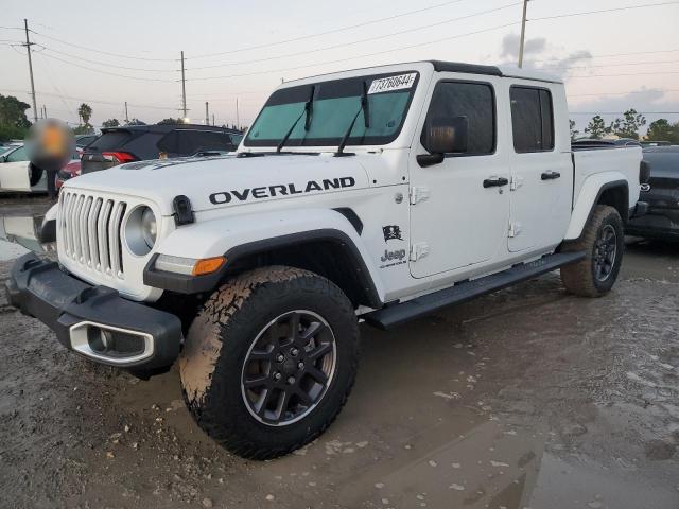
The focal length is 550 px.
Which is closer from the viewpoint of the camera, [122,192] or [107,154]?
[122,192]

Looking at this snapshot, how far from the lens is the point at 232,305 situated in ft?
7.98

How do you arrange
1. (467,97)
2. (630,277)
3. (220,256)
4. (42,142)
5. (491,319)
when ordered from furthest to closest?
(42,142) → (630,277) → (491,319) → (467,97) → (220,256)

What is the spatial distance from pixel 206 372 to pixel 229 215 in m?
0.72

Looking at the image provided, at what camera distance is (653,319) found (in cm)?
473

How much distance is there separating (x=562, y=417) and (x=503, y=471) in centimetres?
71

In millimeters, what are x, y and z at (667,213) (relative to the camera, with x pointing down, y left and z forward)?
(-513, -4126, 6914)

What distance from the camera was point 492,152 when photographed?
3879 millimetres

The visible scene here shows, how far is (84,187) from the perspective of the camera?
9.66 ft

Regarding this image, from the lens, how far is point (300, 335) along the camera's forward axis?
2.70 m

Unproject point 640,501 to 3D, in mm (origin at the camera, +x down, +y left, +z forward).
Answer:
(1075, -1311, 2398)

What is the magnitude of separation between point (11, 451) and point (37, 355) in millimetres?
1290

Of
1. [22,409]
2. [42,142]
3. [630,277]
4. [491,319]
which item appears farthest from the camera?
[42,142]

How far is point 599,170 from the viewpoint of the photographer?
512cm

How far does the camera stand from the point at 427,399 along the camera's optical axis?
334 cm

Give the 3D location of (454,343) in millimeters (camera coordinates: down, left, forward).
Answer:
(683, -888, 4242)

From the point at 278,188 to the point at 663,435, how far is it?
94.8 inches

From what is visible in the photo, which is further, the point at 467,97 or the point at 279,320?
the point at 467,97

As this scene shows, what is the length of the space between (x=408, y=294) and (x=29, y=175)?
456 inches

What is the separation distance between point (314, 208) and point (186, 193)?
0.66 meters

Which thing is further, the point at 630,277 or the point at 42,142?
the point at 42,142

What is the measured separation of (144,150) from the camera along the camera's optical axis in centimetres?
882

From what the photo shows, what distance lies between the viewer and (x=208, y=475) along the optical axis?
2562mm
